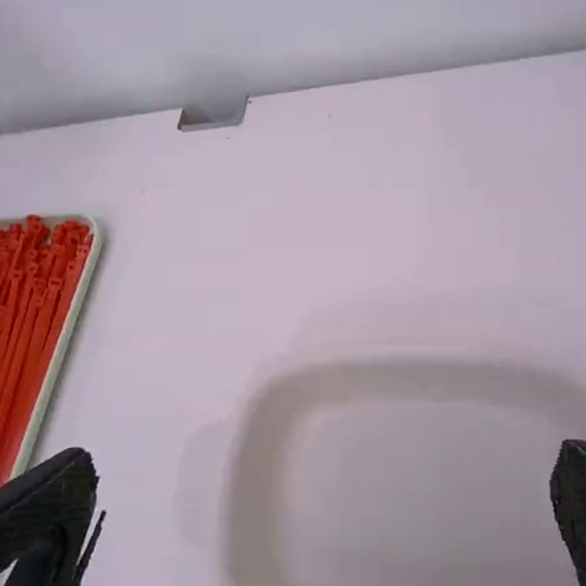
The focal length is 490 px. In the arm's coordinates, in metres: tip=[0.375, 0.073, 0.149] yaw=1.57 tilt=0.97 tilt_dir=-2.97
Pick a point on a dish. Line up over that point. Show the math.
Dish: at (16, 350)
Where the gripper would land: (416, 521)
Offset right in the picture ≈ -0.279 m
Offset up in the picture ≈ 0.119 m
Picture right, in the arm's axes = (cos(yaw), sin(yaw)) = (cos(1.57), sin(1.57)) = (0.001, 1.000)
Picture up, in the arm's axes = (-sin(yaw), cos(yaw)) = (-1.000, 0.001)
Move = offset right · picture right + offset up · picture up = -0.279 · (0.001, 1.000) + 0.119 · (-1.000, 0.001) = (-0.119, -0.279) m
Goal = tip + move = (0.375, 0.073) + (-0.119, -0.279) = (0.256, -0.206) m
Length of the move = √((-0.119)² + (-0.279)²) = 0.303 m
Lined up before the move (within 0.02 m)? 0.303 ≥ 0.02, so no
